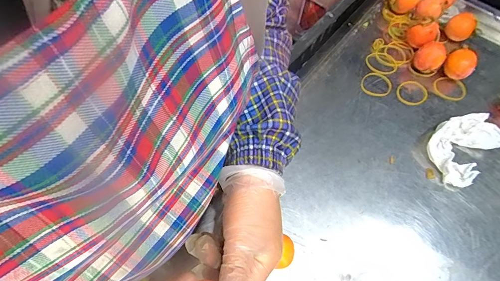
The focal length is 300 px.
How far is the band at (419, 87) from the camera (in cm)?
46.9
